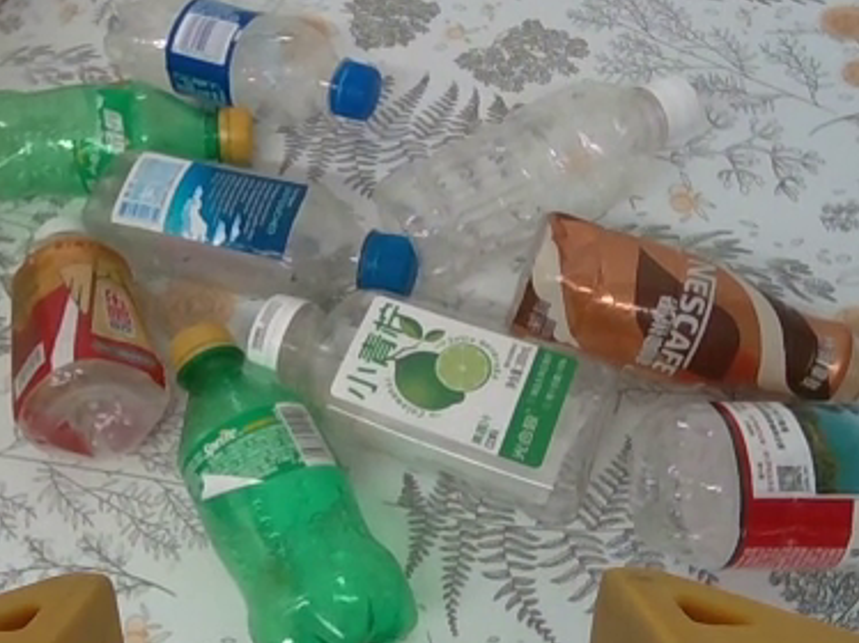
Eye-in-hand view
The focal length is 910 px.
1. With a reach of 500 mm from the fingertips, would the gripper be able to touch the green yellow-capped bottle seen at (288, 510) without moving the arm?
yes
2. Straight-line check: does the brown Nescafe bottle seen at (683, 304) lie more than 400 mm from the fingertips?
no
